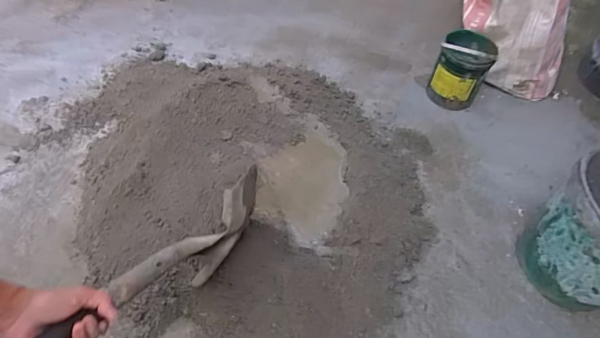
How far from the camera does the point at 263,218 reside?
3.353 ft

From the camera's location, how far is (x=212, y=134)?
116.8 cm

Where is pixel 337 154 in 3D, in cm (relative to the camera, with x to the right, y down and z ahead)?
(10.1, -4.0, 115.4)

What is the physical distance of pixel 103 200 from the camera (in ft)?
3.467

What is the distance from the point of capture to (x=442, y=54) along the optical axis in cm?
126.2

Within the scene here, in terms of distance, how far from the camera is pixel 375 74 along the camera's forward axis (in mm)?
1486

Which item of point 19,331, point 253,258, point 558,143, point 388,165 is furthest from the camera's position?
point 558,143

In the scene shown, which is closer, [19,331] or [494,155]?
[19,331]

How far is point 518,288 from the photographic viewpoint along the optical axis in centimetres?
103.2

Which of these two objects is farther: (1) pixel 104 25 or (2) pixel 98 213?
(1) pixel 104 25

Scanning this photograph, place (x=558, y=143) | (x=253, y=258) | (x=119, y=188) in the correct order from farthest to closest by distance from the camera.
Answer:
(x=558, y=143), (x=119, y=188), (x=253, y=258)

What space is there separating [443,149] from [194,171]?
0.717 m

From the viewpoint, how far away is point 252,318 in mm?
902

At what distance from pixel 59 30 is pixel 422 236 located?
1452mm

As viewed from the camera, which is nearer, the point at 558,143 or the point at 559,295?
the point at 559,295

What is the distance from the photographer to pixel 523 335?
968 millimetres

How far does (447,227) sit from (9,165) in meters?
1.191

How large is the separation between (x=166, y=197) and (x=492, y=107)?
1049 millimetres

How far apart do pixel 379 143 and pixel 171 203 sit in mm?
628

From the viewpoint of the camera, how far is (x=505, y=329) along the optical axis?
976 mm

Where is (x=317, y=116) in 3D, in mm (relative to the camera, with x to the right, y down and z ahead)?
(52, -153, 1239)

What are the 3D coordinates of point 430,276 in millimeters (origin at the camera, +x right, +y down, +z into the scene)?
(317, 263, 1038)

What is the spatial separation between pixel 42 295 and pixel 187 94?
0.794 meters
